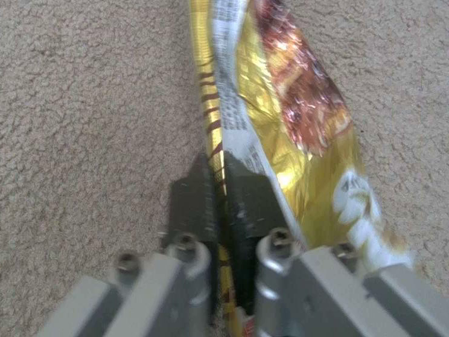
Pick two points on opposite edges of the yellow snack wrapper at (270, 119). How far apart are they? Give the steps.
Real size ≈ 6.9 cm
Opposite edges: (207, 147), (339, 90)
Size in pixels = √((339 - 207)² + (147 - 90)²) = 144 px
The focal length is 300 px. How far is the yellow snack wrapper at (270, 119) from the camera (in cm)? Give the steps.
Depth = focal length · real size / size in pixels = 300 · 6.9 / 144 = 14.4 cm
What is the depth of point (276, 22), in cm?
15.2
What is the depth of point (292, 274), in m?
0.09
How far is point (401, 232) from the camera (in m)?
0.14
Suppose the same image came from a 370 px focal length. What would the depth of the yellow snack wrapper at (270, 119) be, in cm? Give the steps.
Depth = focal length · real size / size in pixels = 370 · 6.9 / 144 = 17.7 cm
